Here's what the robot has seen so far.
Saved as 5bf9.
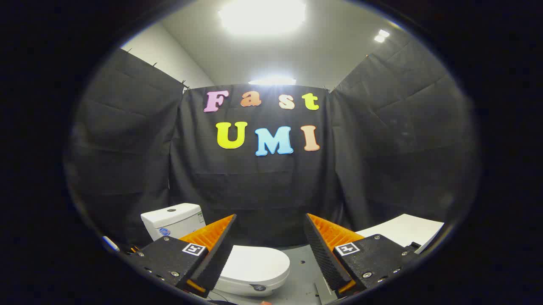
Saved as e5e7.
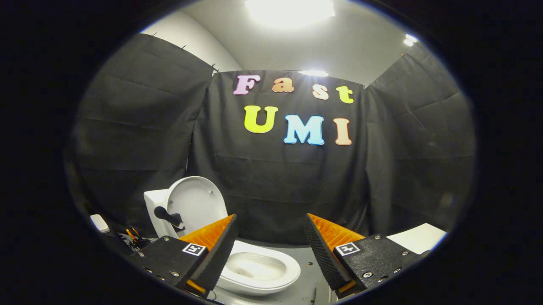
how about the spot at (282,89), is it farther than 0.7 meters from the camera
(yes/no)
Yes.
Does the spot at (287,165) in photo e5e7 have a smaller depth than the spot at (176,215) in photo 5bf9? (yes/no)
No.
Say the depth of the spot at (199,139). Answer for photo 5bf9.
1.25 meters.
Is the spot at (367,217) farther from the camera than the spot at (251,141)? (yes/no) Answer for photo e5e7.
No.
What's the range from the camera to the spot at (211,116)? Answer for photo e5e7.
1.23 meters.
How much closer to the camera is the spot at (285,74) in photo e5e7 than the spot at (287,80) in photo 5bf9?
1.65 meters.
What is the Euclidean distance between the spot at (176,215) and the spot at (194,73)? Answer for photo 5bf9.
3.20 meters.
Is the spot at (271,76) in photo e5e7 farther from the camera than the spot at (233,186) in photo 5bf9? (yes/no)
Yes.
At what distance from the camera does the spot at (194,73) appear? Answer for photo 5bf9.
2.08 meters.
